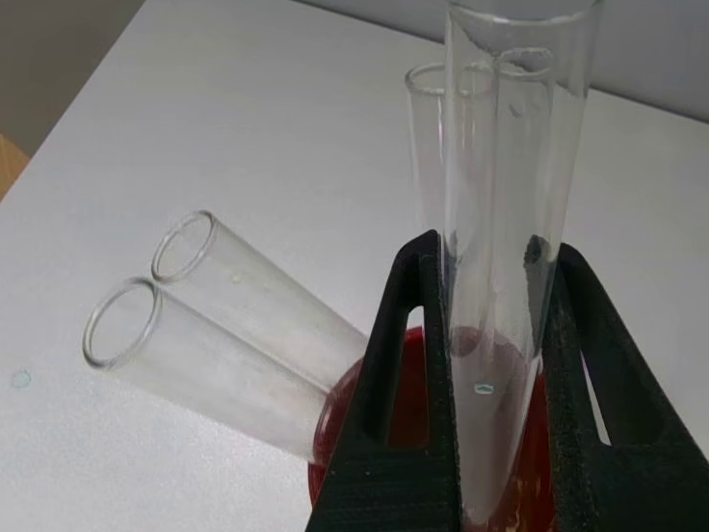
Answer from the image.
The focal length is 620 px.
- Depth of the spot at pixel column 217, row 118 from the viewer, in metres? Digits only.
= 0.356
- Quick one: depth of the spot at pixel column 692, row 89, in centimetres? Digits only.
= 29.4
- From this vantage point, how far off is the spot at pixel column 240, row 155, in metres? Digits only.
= 0.344
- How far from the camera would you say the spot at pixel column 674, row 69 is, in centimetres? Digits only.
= 28.9
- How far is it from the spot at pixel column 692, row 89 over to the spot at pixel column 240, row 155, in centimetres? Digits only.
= 23.7
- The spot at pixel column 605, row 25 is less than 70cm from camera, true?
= yes
